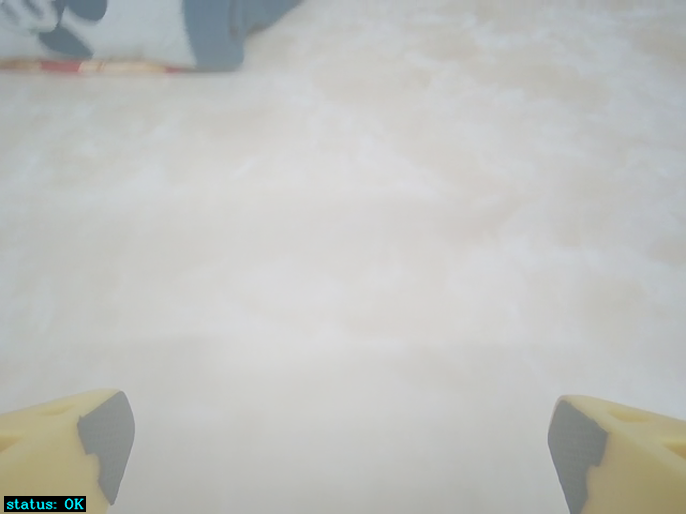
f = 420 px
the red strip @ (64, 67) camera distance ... 270 millimeters
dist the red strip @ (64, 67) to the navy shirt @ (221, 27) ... 116 millimeters
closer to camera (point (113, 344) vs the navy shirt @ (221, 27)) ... point (113, 344)
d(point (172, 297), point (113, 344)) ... 27 millimeters
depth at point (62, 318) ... 165 millimeters
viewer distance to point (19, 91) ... 263 millimeters
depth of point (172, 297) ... 168 millimeters
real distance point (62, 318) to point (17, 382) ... 27 millimeters
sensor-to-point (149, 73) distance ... 268 millimeters
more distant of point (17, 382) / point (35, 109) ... point (35, 109)
